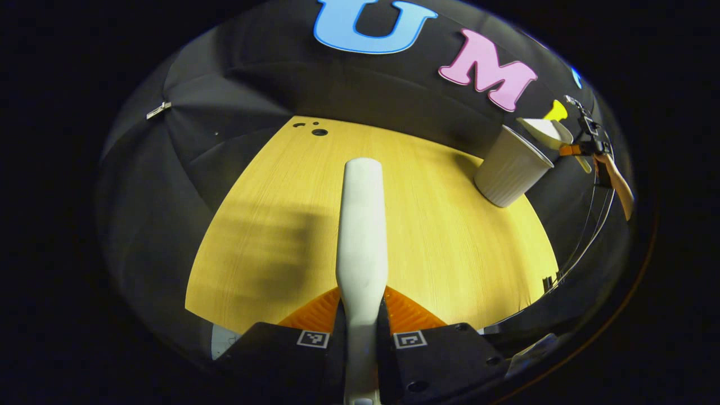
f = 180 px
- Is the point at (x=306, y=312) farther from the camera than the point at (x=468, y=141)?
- no
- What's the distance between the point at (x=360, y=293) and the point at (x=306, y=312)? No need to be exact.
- ~4 centimeters
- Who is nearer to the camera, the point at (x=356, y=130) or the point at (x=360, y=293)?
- The point at (x=360, y=293) is closer.
